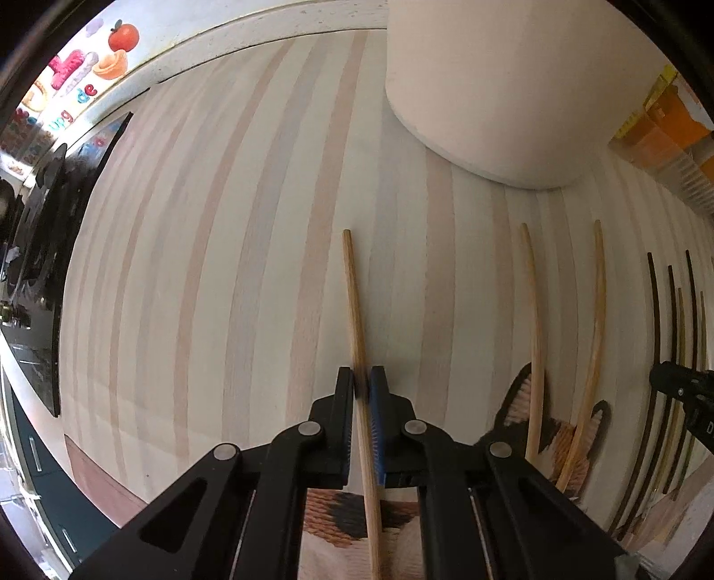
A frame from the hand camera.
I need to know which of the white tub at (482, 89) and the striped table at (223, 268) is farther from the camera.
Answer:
The striped table
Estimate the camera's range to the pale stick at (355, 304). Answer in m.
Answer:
~0.128 metres
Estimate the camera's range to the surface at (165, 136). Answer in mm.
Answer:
~171 millimetres
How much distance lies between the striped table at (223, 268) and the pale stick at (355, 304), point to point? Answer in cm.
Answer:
~7.9 centimetres
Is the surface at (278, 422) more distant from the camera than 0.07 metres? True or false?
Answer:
True
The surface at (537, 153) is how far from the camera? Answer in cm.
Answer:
~10.6 centimetres
